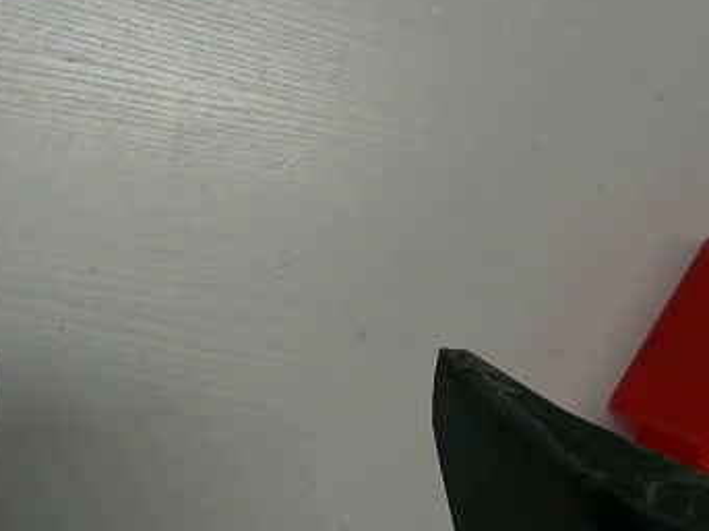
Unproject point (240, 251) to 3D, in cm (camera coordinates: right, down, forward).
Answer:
(-4.9, -0.6, 34.8)

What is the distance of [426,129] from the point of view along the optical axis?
1.229ft

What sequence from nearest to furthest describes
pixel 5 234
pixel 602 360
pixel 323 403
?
pixel 5 234, pixel 323 403, pixel 602 360

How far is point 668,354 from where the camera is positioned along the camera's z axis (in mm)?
407

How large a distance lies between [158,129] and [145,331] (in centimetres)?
8.5

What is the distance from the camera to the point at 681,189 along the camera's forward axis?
0.42m

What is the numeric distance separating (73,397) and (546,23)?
0.27 metres

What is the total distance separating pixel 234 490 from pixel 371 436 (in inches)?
2.64

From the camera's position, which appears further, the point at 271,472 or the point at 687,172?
the point at 687,172

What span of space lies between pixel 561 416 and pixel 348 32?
27.6 centimetres

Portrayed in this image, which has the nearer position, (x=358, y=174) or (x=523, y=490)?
(x=523, y=490)

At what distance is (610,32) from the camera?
0.40 m

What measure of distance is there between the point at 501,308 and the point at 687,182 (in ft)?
0.38

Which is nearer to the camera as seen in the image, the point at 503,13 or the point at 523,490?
the point at 523,490

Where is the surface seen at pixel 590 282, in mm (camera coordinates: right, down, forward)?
(112, 8, 411)

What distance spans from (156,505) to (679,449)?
0.23 m

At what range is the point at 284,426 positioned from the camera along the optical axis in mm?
361

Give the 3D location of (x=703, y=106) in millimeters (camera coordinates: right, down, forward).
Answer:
(169, -78, 426)

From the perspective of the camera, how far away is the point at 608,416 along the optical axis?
0.42 metres

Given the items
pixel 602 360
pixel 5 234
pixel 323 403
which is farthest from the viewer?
pixel 602 360

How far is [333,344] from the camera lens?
367mm

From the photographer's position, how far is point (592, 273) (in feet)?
1.35

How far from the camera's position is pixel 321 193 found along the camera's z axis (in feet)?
1.18
